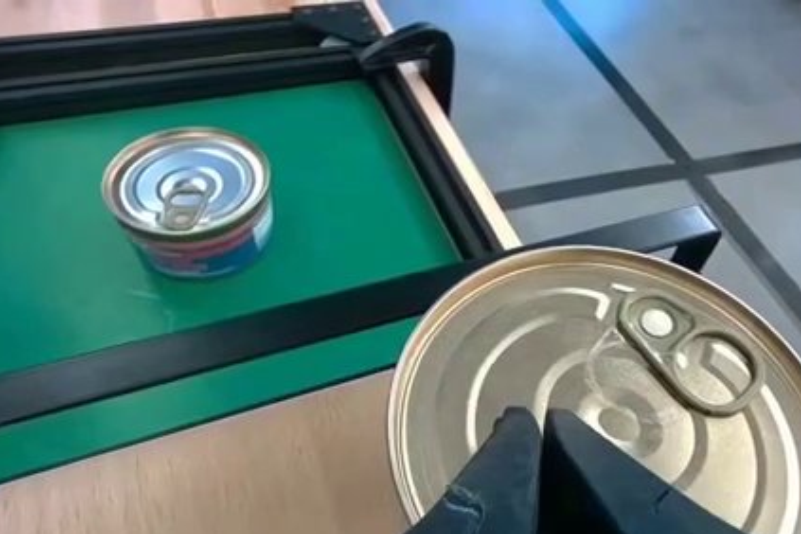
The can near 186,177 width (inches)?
roughly 3.2 in
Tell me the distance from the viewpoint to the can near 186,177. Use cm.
roughly 33.7 cm
